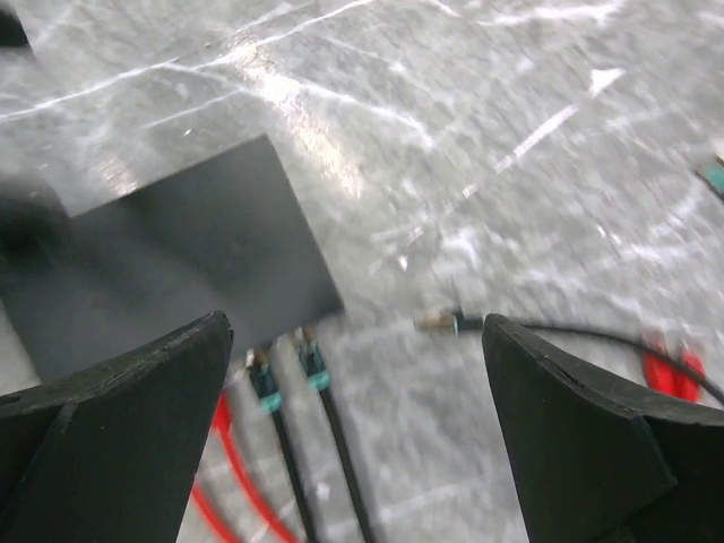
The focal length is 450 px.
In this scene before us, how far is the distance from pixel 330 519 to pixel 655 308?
234mm

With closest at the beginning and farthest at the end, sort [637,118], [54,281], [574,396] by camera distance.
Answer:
[574,396] → [54,281] → [637,118]

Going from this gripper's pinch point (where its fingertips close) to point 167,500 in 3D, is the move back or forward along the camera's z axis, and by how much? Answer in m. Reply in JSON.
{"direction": "back", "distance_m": 0.044}

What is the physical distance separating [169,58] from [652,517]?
0.28 m

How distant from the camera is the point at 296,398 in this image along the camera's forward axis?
10.15 inches

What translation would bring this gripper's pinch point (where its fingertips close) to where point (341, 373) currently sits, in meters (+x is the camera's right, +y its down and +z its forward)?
(-0.012, 0.042, 0.110)

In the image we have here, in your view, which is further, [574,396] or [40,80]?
[40,80]

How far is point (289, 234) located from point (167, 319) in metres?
0.08

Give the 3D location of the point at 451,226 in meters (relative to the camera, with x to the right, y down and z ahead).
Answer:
(0.048, -0.025, 0.260)

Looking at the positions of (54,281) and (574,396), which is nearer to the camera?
(574,396)

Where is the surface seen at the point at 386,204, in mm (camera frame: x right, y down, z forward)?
(9, -38, 257)

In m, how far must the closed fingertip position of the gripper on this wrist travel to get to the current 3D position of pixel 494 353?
0.05

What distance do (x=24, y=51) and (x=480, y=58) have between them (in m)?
0.25

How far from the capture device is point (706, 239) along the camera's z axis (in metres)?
0.27

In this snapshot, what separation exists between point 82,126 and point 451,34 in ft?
0.71

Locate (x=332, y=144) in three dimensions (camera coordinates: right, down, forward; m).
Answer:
(-0.022, -0.071, 0.254)

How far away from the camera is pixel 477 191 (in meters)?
0.26

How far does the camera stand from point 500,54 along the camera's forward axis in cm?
25.9

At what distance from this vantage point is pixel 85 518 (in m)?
0.08

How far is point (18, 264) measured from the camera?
222 millimetres

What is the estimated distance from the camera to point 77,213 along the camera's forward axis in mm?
247

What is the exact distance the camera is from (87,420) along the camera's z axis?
0.08 meters

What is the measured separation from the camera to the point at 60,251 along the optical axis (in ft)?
0.73

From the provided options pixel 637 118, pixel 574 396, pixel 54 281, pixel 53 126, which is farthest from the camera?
pixel 637 118

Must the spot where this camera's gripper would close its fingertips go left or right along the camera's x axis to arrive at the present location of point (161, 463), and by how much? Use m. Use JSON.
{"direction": "left", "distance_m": 0.043}

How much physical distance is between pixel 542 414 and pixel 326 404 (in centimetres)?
17.1

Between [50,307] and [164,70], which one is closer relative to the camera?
[50,307]
